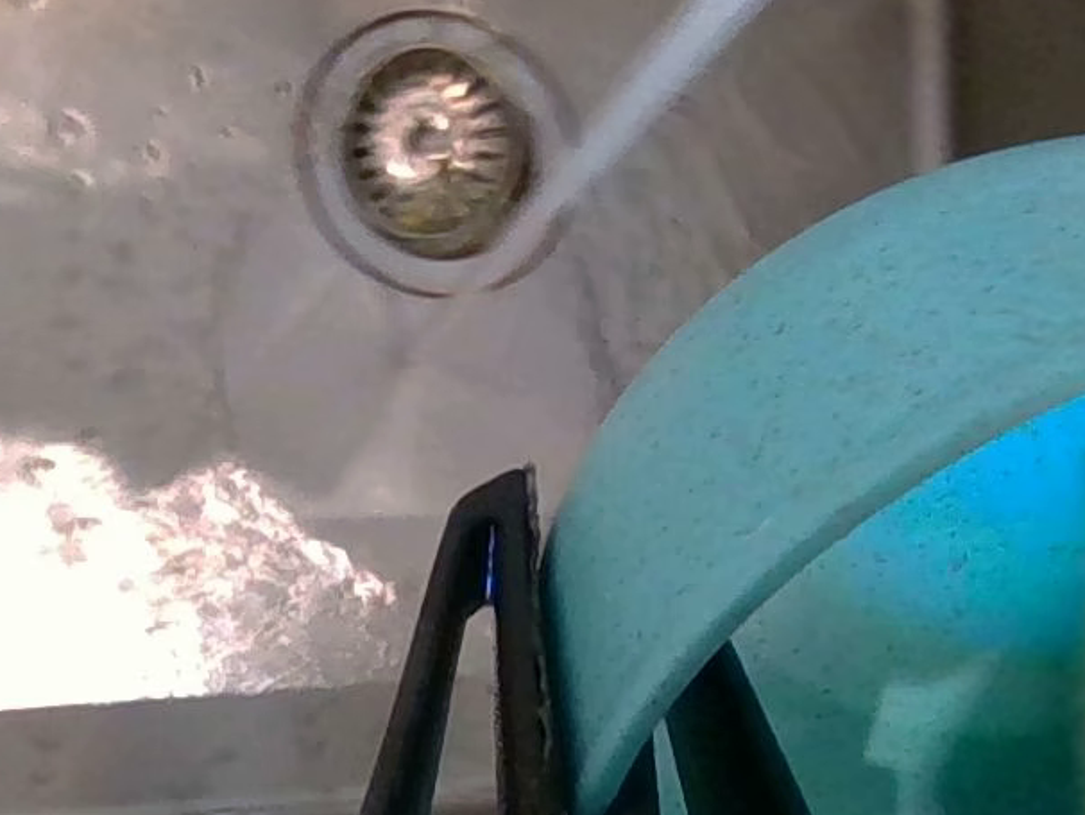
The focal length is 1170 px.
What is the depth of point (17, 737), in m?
0.401
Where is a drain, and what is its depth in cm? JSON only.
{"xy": [427, 119], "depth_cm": 43.7}
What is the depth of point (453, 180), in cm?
43.9
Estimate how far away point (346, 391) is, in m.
0.430
